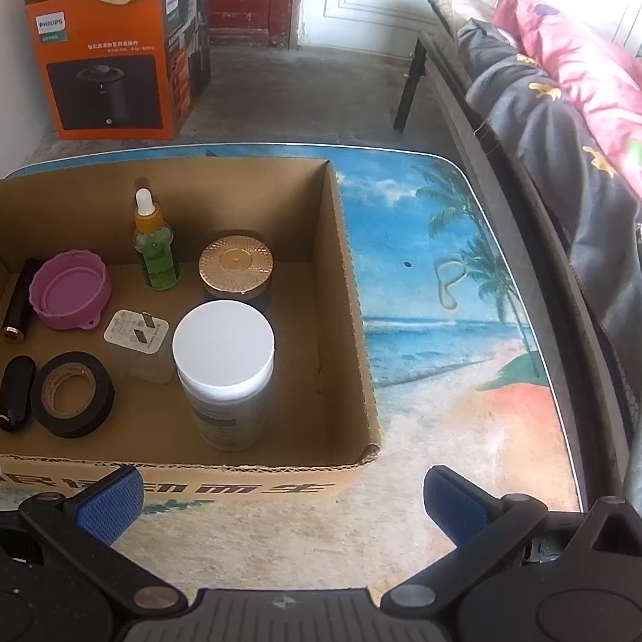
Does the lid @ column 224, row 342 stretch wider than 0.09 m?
No
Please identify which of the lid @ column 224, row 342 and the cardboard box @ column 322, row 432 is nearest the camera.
lid
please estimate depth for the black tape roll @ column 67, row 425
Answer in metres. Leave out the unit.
0.274
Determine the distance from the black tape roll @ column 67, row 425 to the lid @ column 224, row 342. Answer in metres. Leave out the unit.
0.146
